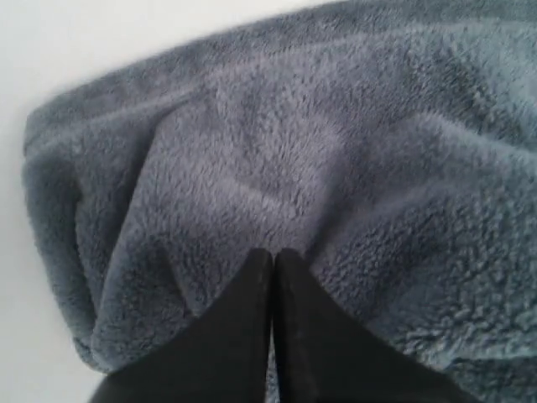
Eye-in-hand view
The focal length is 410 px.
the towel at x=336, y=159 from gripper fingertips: 8 centimetres.
